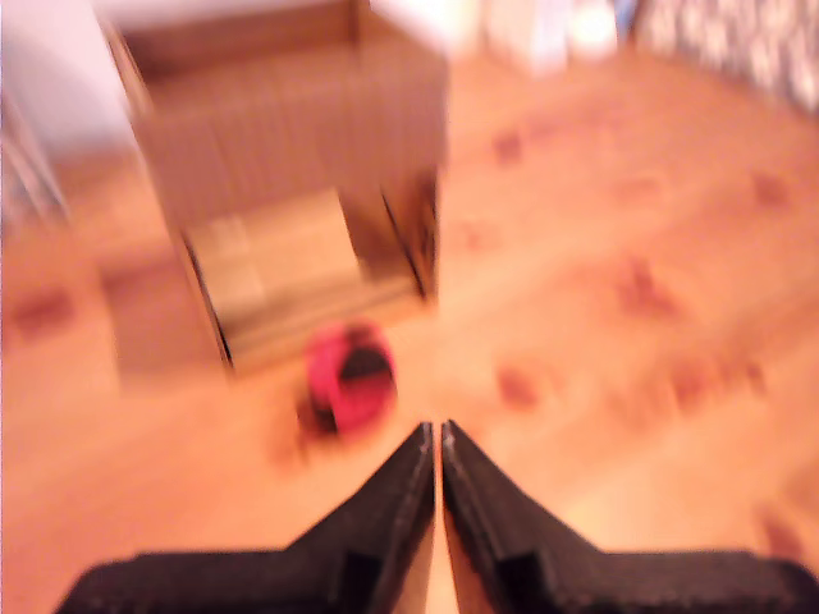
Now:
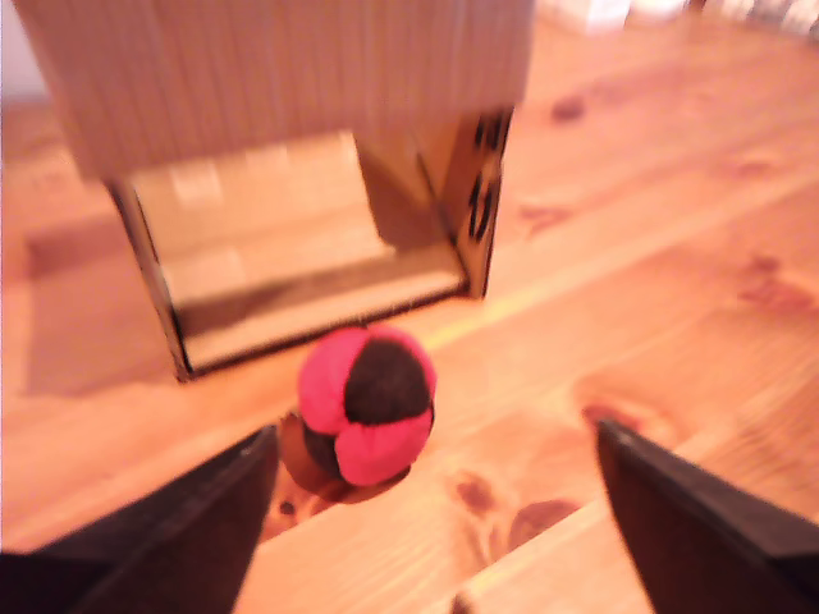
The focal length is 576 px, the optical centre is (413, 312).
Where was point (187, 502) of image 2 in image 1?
on the gripper
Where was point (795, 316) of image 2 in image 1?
[656, 309]
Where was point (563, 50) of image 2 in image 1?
[511, 92]
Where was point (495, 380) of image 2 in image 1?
[441, 360]
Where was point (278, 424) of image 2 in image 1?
[293, 394]
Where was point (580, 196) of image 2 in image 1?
[512, 222]
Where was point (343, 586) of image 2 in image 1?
hidden
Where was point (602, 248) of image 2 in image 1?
[524, 263]
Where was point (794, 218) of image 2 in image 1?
[671, 233]
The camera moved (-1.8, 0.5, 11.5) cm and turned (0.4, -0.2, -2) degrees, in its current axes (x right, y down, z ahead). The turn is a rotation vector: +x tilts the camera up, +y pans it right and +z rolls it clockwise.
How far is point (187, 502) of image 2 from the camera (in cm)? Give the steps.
Same point in image 1: it moves with the camera, so can't triangulate
Depth ≈ 9.2 cm
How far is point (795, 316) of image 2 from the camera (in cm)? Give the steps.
Same point in image 1: (656, 309)
Lens distortion: small
Without the rotation = (656, 309) rotated by (-0.4, 0.2, 2) degrees = (658, 322)
Disparity in x = 658 - 795 = -137 px
Pixels from centre = 658 - 413 = 245 px
Depth = (focal length · move right - pixels from centre · move ahead) / disparity = (576 · (-1.8) - 245 · 11.5) / (-137) = (-1036.8 - 2817.5) / (-137) = -3854.3 / (-137) = 28.1 cm
